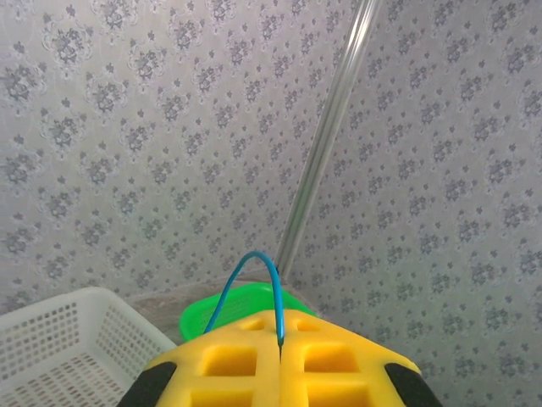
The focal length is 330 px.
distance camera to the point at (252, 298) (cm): 73
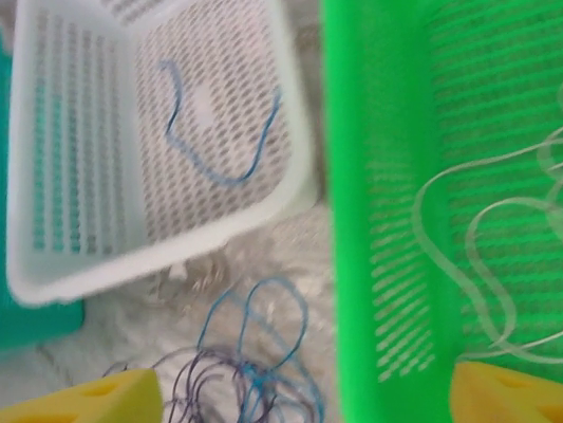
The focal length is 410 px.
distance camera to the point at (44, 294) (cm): 30
